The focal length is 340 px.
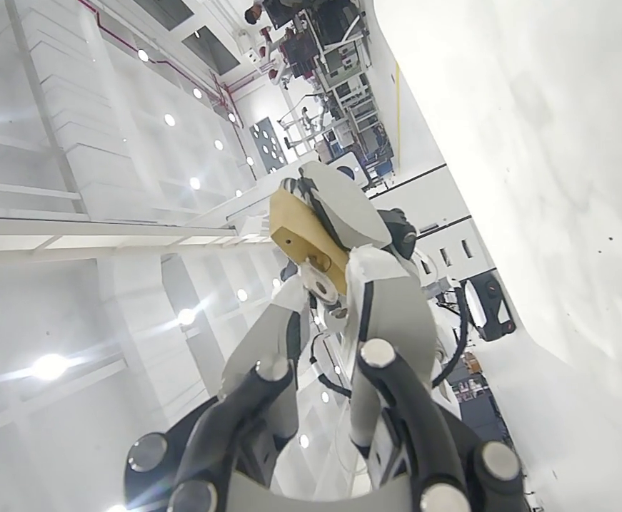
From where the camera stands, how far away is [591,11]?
16.0 cm

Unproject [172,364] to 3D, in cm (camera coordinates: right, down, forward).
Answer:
(-140.3, 112.1, 340.8)

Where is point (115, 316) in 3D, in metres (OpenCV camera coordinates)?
(-1.814, 0.577, 3.109)

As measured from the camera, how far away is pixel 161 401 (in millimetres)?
3097

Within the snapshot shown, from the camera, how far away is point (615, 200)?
0.201m

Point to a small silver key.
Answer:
(319, 279)

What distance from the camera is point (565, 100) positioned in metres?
0.211

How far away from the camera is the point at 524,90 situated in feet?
0.841

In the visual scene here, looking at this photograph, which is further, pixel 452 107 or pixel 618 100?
pixel 452 107

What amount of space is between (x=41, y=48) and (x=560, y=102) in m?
4.970

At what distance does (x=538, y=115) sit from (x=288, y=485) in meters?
5.427

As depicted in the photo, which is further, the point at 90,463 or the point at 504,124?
the point at 90,463

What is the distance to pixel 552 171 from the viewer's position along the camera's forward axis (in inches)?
10.34

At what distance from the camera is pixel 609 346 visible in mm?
284

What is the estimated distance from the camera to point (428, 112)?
1.759 ft

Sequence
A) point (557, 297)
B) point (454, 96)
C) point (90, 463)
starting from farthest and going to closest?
point (90, 463) > point (454, 96) > point (557, 297)

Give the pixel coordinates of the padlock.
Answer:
[290, 230]

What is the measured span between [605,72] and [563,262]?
19.2cm

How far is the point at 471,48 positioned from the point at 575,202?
168 mm
